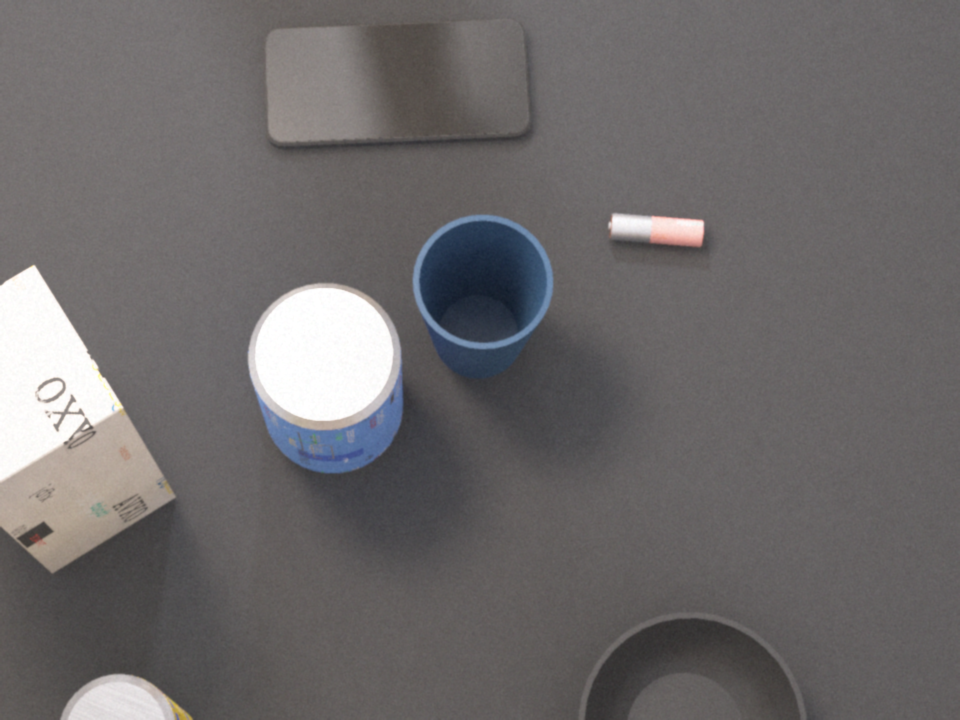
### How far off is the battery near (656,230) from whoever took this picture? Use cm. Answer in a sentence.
That's 112.8 cm.

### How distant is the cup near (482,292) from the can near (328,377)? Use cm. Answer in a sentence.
That's roughly 14.8 cm.

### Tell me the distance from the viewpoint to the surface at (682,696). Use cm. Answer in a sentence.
The surface at (682,696) sits about 107.4 cm away.

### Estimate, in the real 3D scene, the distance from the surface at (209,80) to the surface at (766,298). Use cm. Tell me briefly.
Straight line: 33.1 cm.

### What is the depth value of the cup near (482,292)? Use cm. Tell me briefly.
112.2 cm or so.

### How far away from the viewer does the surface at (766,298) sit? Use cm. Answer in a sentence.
That's 113.5 cm.

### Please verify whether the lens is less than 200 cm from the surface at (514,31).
yes

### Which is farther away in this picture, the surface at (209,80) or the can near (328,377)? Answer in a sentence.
The surface at (209,80) is more distant.

